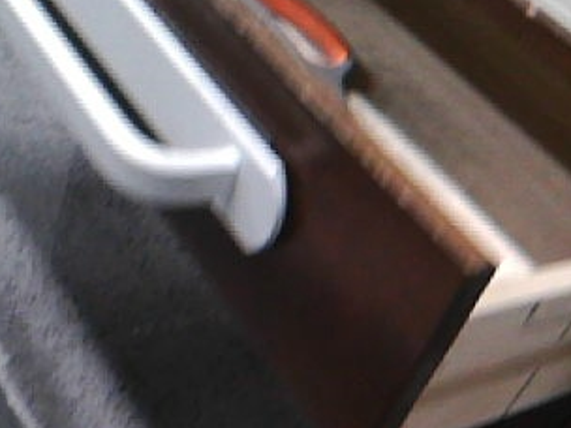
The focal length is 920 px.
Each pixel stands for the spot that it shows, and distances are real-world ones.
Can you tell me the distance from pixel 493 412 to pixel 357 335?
66 millimetres

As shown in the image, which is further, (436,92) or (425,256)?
(436,92)

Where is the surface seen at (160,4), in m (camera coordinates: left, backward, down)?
(0.037, -0.285, -0.063)

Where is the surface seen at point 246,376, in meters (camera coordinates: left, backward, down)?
(0.018, -0.423, 0.075)

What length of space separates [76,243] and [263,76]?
23.1 centimetres

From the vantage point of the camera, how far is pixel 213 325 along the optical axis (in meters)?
0.442

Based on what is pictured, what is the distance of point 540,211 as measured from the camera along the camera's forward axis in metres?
0.363

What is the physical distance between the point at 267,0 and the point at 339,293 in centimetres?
21.6

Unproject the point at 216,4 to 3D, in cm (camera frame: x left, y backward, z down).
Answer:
(1.9, -26.4, -5.9)

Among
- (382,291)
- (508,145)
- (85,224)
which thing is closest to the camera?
(382,291)

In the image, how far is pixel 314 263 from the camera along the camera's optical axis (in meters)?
0.242

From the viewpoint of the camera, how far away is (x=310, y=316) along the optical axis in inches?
9.68

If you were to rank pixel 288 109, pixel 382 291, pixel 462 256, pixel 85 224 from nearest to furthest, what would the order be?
pixel 462 256 → pixel 382 291 → pixel 288 109 → pixel 85 224

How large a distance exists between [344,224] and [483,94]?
227 millimetres

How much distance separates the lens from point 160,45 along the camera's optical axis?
276 mm

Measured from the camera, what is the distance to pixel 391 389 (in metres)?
0.224

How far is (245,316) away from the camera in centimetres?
27.0

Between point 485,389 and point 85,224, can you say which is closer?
point 485,389

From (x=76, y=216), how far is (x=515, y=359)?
0.280m

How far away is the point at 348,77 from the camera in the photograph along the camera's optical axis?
39.6 centimetres

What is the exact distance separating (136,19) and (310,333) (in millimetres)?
110

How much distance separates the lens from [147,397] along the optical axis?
1.292 feet

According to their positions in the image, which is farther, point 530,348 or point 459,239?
point 530,348
